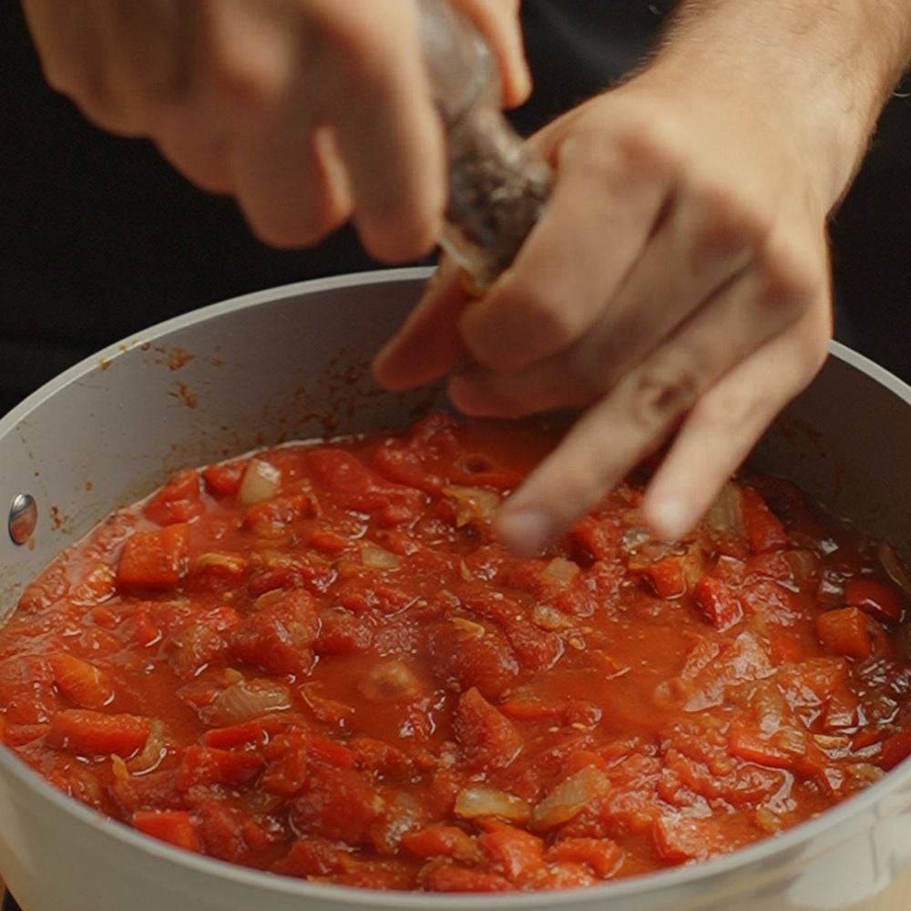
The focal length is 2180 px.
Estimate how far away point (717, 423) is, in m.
0.438
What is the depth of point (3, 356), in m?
0.664
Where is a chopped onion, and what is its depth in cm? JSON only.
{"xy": [245, 702], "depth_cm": 52.6}
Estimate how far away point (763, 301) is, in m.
0.438
